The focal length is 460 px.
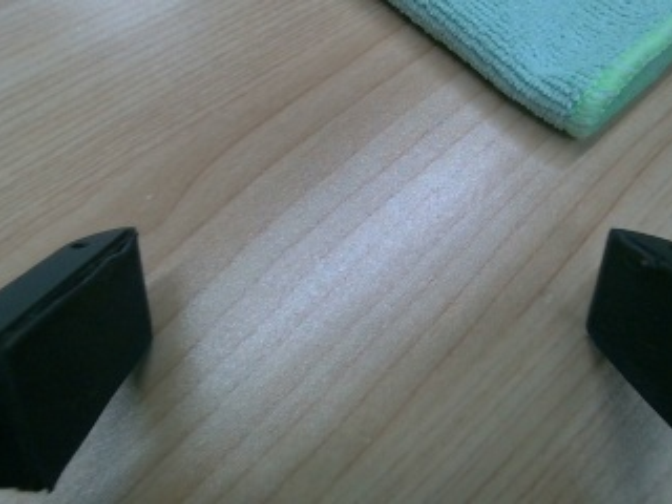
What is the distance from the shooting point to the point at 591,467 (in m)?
0.09

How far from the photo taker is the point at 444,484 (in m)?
0.09

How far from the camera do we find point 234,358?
0.09 m

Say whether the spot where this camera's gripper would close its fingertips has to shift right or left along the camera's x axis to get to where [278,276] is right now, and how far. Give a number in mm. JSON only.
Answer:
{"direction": "left", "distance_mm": 24}

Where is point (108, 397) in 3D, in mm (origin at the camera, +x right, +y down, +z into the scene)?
(-36, 23, 73)

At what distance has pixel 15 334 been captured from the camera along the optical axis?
5.5 centimetres

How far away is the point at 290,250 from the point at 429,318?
0.03 m

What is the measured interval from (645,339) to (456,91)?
7.7 cm

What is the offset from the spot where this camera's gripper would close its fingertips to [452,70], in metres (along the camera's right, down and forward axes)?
(0.021, -0.052, 0.013)

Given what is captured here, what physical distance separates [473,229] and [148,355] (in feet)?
0.25

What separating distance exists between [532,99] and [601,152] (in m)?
0.02

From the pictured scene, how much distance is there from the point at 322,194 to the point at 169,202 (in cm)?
3.6

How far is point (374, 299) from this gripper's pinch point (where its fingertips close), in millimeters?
15

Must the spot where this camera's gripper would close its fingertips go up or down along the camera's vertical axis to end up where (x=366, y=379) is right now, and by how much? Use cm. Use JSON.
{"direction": "down", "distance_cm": 2.4}

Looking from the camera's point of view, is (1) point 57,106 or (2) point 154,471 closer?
(2) point 154,471

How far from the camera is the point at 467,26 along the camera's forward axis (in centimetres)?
12.2

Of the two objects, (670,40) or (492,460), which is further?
(670,40)

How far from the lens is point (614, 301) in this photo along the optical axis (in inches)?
3.13

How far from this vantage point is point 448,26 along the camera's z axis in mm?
123

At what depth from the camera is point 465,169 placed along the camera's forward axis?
0.11 meters

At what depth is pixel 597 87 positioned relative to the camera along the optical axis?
112 mm

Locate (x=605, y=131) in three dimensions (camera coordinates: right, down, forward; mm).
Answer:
(70, -31, 117)

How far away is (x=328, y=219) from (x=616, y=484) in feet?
0.26

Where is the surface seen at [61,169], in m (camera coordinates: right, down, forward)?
(-0.067, -0.020, 0.112)

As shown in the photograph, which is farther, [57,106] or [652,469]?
[57,106]
